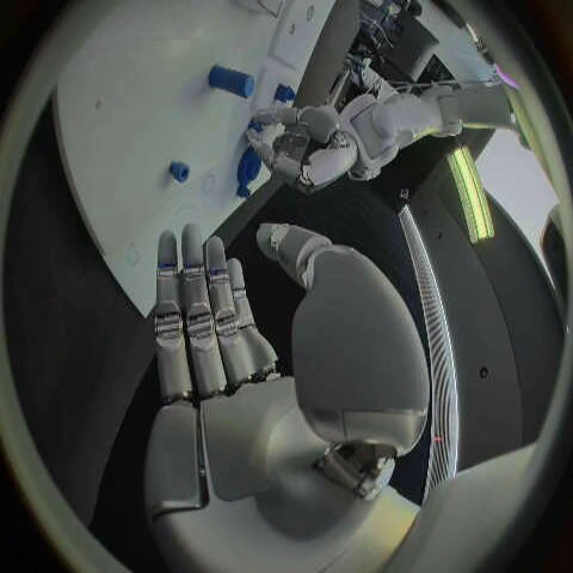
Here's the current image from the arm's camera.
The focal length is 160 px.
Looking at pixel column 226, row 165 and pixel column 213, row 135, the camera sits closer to pixel column 213, row 135.
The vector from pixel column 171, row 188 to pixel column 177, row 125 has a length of 48 mm.
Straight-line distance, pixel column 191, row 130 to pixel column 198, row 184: 61 mm.
